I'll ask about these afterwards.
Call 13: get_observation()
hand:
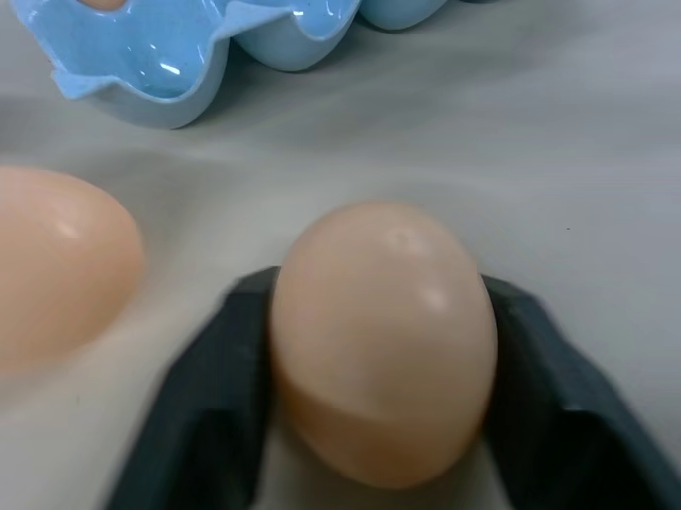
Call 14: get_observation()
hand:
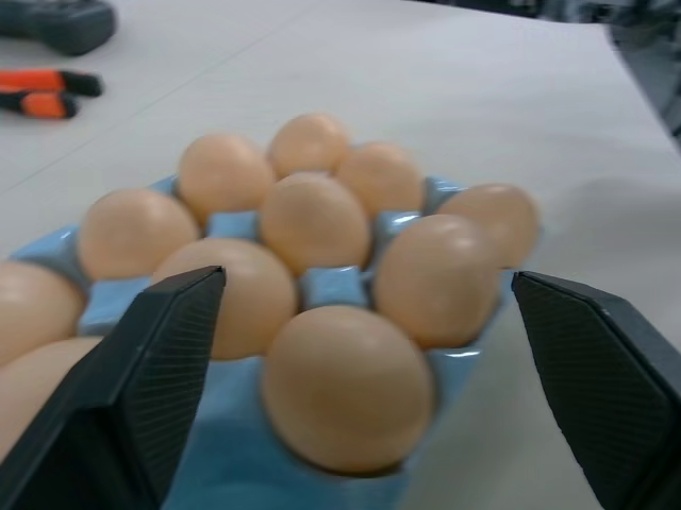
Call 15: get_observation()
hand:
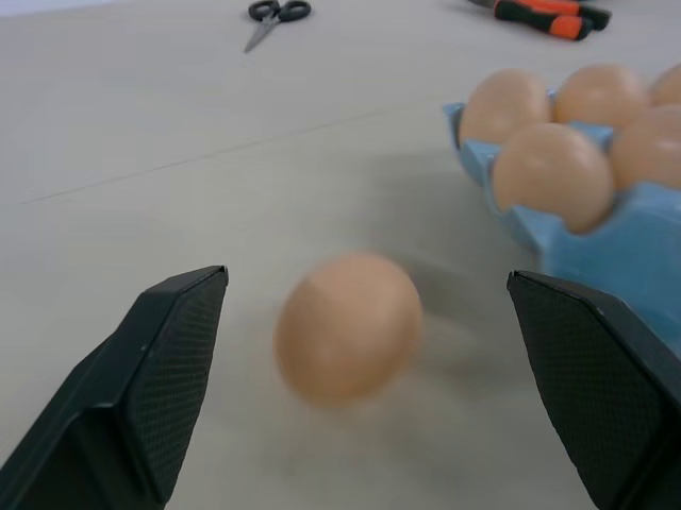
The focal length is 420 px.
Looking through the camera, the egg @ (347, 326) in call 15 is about 4 in away.
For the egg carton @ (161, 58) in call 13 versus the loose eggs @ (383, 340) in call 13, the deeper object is the egg carton.
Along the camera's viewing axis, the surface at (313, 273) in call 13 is 3 in out.
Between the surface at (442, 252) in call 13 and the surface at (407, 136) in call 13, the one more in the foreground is the surface at (442, 252) in call 13.
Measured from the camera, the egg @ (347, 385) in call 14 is 4 in away.
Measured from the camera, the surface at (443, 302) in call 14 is 5 in away.
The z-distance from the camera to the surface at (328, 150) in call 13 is 5 in.
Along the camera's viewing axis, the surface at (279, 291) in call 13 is 3 in out.
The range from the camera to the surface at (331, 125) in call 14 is 7 in.
